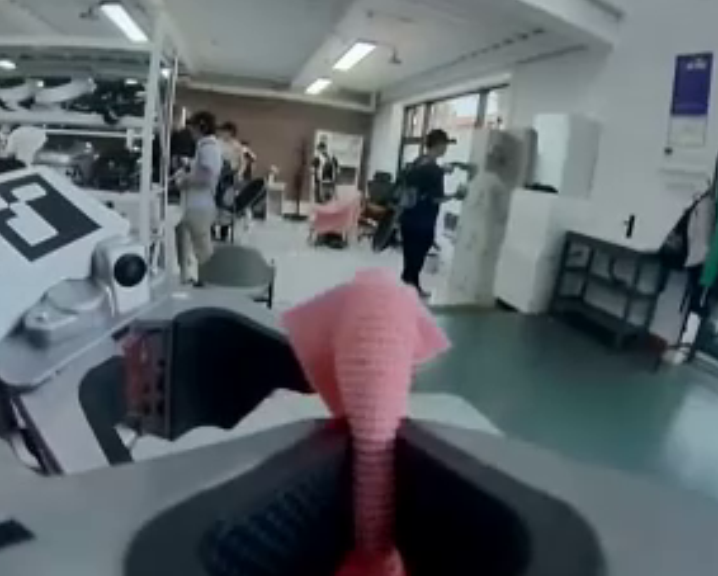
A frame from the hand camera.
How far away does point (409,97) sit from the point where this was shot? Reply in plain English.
Point (409,97) has a depth from the camera of 506.9 cm.
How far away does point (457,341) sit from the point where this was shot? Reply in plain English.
Point (457,341) has a depth from the camera of 256.9 cm.
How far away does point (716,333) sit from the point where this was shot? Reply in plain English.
Point (716,333) has a depth from the camera of 222.6 cm.
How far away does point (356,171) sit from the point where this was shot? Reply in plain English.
Point (356,171) has a depth from the camera of 557.7 cm.
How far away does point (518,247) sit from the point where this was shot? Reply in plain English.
Point (518,247) has a depth from the camera of 310.7 cm.
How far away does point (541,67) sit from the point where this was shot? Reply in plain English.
Point (541,67) has a depth from the camera of 321.8 cm.
